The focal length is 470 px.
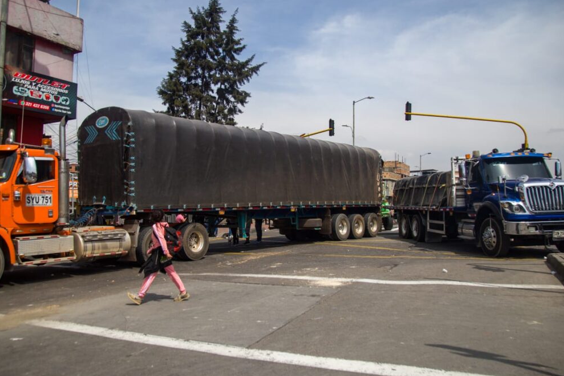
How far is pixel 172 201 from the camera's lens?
12.6 meters

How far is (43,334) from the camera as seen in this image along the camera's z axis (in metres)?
5.87

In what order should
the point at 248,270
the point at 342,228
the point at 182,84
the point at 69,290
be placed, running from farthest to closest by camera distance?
the point at 182,84
the point at 342,228
the point at 248,270
the point at 69,290

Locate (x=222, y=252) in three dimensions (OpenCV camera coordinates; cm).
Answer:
(-199, 214, 1561)

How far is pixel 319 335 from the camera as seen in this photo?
569 centimetres

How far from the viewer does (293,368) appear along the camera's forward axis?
15.0 feet

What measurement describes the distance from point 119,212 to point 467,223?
10.4 meters

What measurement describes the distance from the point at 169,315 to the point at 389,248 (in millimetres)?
10303

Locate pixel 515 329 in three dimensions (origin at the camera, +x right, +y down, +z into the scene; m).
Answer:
(2.85, 1.73, 5.86)

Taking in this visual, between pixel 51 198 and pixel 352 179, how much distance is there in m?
12.6

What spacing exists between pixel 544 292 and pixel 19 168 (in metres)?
10.2

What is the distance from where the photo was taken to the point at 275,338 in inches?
221

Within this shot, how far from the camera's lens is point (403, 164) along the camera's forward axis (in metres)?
78.7

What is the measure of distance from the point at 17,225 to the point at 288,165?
9233mm

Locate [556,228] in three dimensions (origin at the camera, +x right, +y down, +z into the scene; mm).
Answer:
(7119, 1056, 12422)

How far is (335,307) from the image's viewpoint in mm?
7128

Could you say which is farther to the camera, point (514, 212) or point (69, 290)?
point (514, 212)

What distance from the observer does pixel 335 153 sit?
18893mm

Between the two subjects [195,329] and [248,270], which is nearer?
[195,329]

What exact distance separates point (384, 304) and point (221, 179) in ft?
25.5

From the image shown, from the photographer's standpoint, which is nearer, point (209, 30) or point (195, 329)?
point (195, 329)

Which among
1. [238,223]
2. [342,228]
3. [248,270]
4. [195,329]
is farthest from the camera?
[342,228]

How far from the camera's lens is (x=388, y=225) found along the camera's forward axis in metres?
23.9
